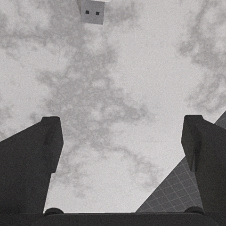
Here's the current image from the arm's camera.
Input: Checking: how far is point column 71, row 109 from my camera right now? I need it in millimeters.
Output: Roughly 178 mm
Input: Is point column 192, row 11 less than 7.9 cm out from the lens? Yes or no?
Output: No
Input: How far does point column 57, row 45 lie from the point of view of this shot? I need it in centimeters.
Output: Roughly 15.4 cm
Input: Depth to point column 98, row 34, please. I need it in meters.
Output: Roughly 0.151 m
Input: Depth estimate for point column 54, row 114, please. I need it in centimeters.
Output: Roughly 18.0 cm
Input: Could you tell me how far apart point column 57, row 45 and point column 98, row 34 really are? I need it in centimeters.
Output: Roughly 2.5 cm
